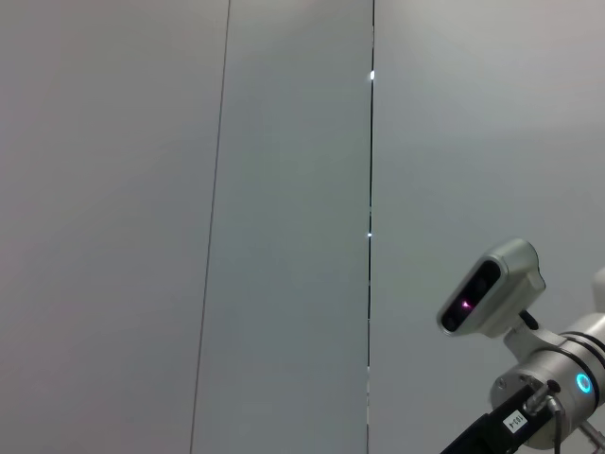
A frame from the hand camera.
Prompt: How much greater is the camera distance to the spot at pixel column 421, row 428 than to the spot at pixel column 186, row 125?
Response: 20.0 cm

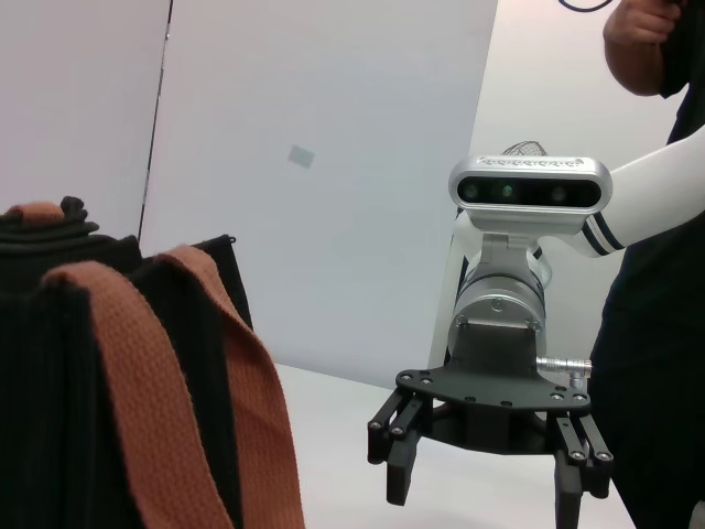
Prompt: How much greater is the camera distance to the spot at pixel column 75, row 148 than to the spot at pixel column 535, row 506?
Response: 15.6 cm

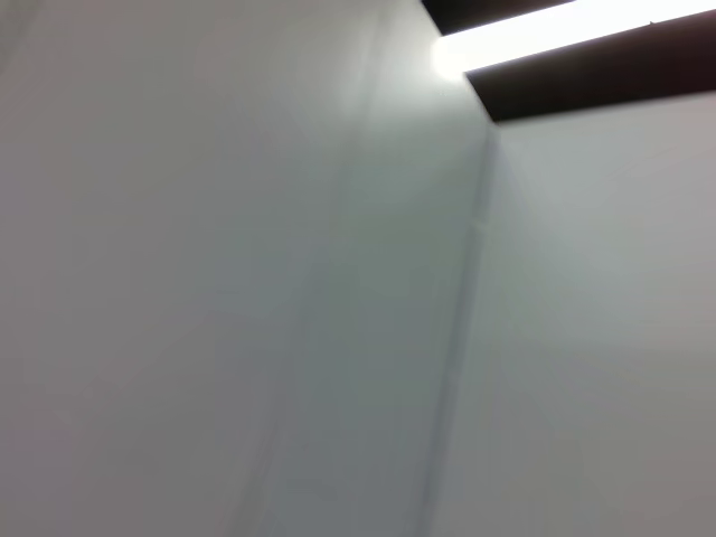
Prompt: How much greater is the camera distance to the spot at pixel column 405, row 110 than to the spot at pixel column 160, row 284?
Response: 32.6 cm

